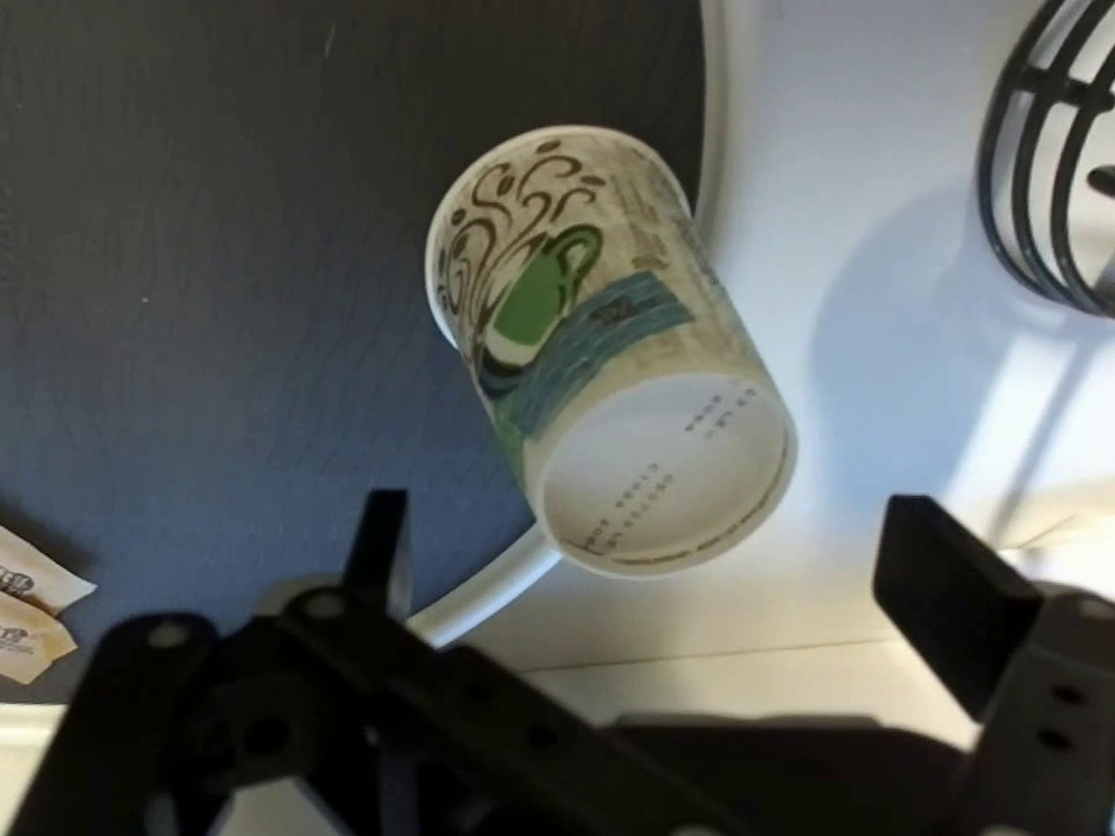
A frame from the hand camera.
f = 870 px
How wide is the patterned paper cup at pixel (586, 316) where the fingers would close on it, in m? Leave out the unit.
0.064
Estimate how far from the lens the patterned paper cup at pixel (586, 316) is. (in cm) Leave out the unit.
19.8
